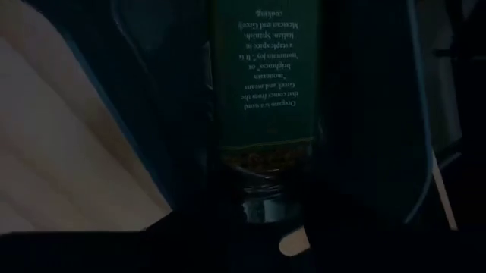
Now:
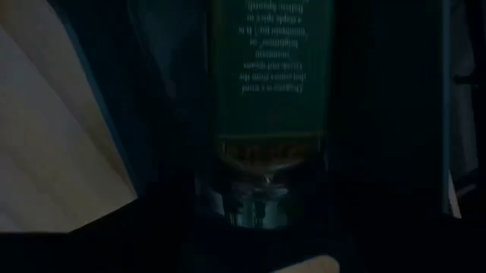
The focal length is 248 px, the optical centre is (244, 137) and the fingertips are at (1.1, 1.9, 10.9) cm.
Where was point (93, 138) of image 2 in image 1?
[95, 132]
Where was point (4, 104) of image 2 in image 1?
[4, 105]
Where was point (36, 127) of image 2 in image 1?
[37, 126]
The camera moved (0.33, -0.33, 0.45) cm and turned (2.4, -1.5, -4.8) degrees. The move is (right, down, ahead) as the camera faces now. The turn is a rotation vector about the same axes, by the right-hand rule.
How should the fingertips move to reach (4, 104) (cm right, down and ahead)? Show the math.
In image 1: (4, 105)
Lens distortion: small
Without the rotation = (4, 105) rotated by (-2.4, 1.5, 4.8) degrees = (21, 97)
Parallax in x = 21 - 4 = 17 px
Pixels from centre = 21 - 244 = -223 px
Depth = (focal length · move right - pixels from centre · move ahead) / parallax = (248 · 0.33 - (-223) · 0.45) / 17 = (81.84 - (-100.35)) / 17 = 182.19 / 17 = 10.7 cm
Right of the camera ≈ -10.5 cm
Down from the camera ≈ -1.5 cm
From the fingertips = (right, down, depth) - fingertips = (-10.5, -1.5, 10.7) - (1.1, 1.9, 10.9) = (-11.6, -3.4, -0.2) cm
Between the fingers? no
